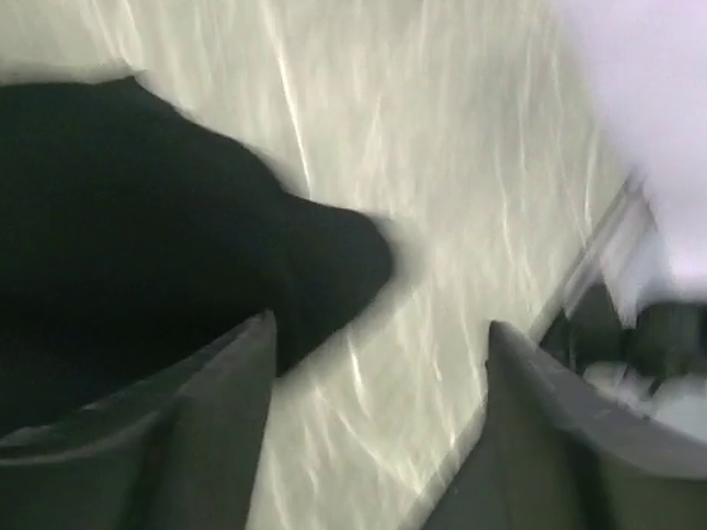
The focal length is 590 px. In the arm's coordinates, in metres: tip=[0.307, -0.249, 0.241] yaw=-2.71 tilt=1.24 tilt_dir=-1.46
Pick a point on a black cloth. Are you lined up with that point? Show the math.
Black cloth: pixel (106, 234)
Spot straight below the gripper: (94, 363)
Offset right in the image ≈ -0.002 m
Offset up in the image ≈ 0.072 m
Image right, in the arm's axes = (cos(yaw), sin(yaw)) = (cos(-2.71), sin(-2.71)) = (-0.908, -0.418)
Image up, in the arm's axes = (-sin(yaw), cos(yaw)) = (0.418, -0.908)
Move = offset right × image right + offset up × image up = -0.002 × (-0.908, -0.418) + 0.072 × (0.418, -0.908) = (0.032, -0.065) m
New position = tip + move = (0.307, -0.249) + (0.032, -0.065) = (0.339, -0.314) m
Length of the move = √(0.032² + (-0.065)²) = 0.072 m
Lined up (within 0.02 m)? 0.072 ≥ 0.02, so no
